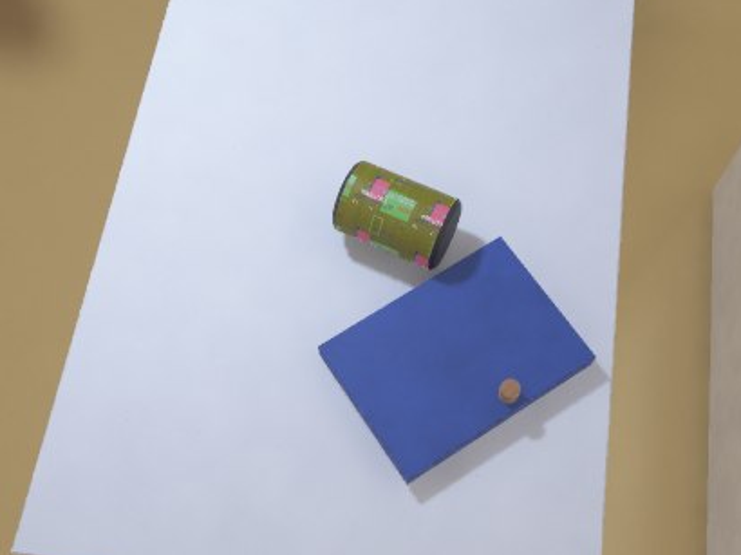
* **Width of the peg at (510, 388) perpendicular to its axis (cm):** 2
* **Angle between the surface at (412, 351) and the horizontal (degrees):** 0
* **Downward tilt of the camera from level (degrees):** 65
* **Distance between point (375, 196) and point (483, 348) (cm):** 18
